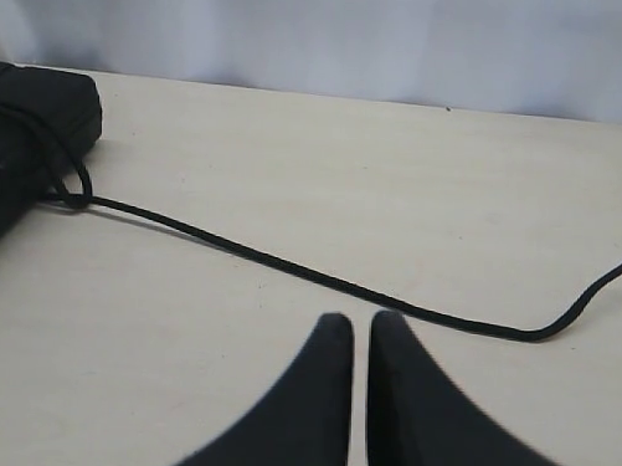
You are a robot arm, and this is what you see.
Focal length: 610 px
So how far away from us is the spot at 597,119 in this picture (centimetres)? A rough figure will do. 71
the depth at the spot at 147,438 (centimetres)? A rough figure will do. 33
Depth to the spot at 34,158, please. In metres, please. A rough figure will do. 0.44
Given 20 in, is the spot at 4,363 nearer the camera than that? yep
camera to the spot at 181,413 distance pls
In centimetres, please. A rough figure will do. 34
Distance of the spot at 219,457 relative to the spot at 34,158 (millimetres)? 426
